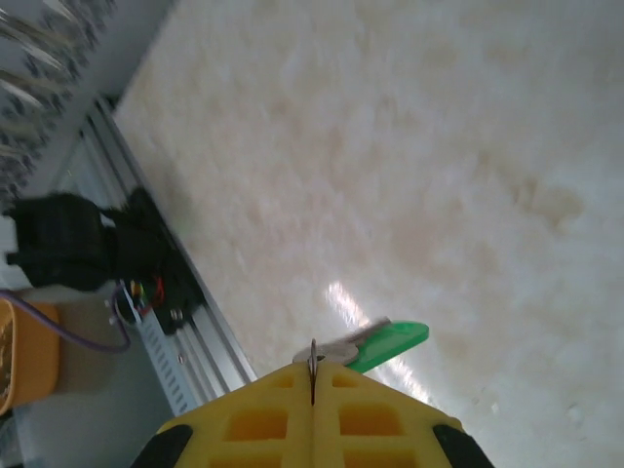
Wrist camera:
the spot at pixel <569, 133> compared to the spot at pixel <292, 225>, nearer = The spot at pixel <569, 133>.
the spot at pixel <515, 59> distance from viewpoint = 267 mm.
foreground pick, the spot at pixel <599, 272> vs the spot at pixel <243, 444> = The spot at pixel <243, 444>.
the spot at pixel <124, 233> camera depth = 410 mm.
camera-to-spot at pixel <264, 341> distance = 367 mm.
